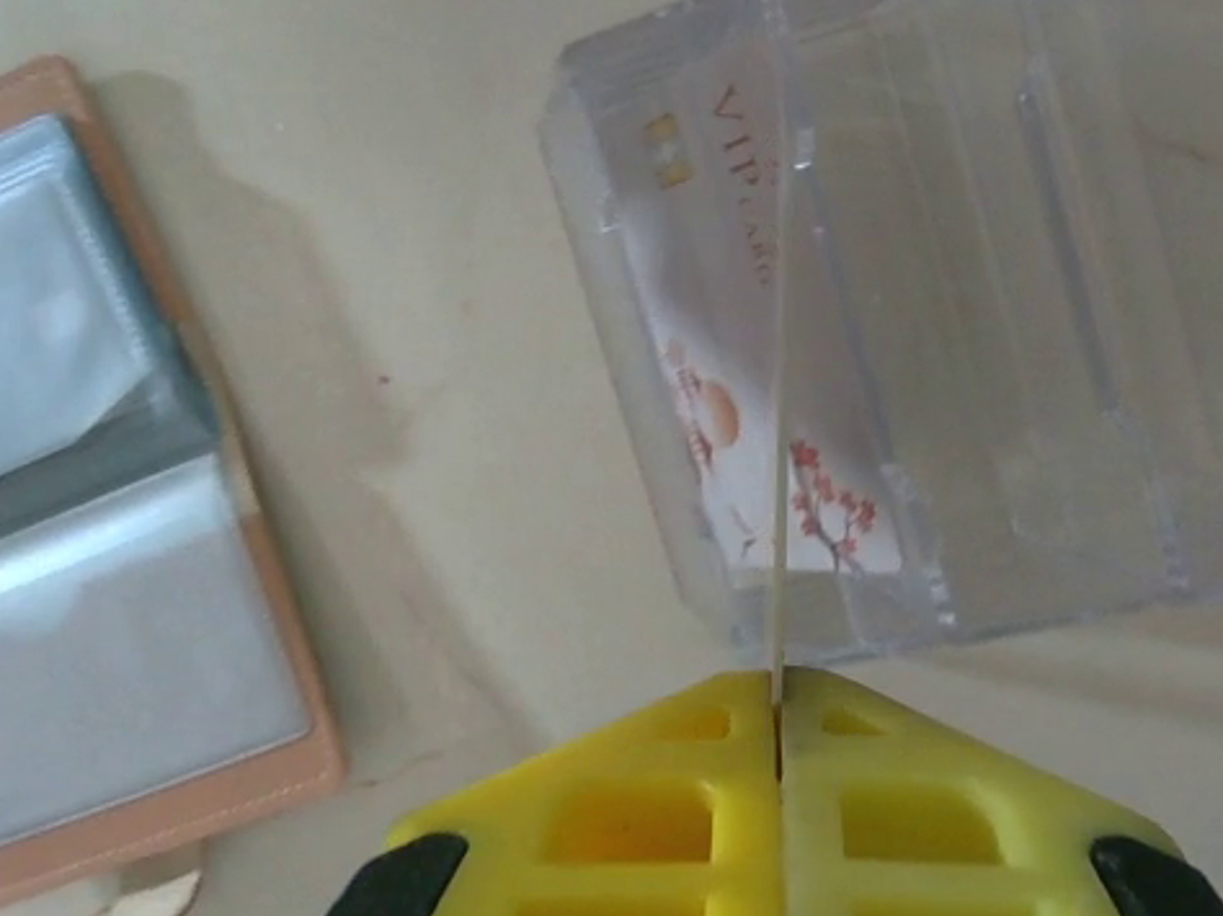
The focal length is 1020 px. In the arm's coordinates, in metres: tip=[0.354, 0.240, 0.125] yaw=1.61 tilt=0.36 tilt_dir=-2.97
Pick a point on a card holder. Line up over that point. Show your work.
Card holder: at (135, 703)
Spot straight below the gripper: (798, 516)
Error right in the image: about -0.136 m
Error up in the image: about -0.049 m
Image right, in the arm's axes = (cos(yaw), sin(yaw)) = (cos(1.61), sin(1.61)) = (-0.039, 0.999)
Image up, in the arm's axes = (-sin(yaw), cos(yaw)) = (-0.999, -0.039)
Move = error right * image right + error up * image up = -0.136 * (-0.039, 0.999) + (-0.049) * (-0.999, -0.039) = (0.054, -0.134) m
Target = tip + move = (0.354, 0.240) + (0.054, -0.134) = (0.408, 0.106) m
Length of the move = sqrt(0.054^2 + (-0.134)^2) = 0.144 m
Lined up before the move (within 0.02 m)? 0.144 >= 0.02, so no
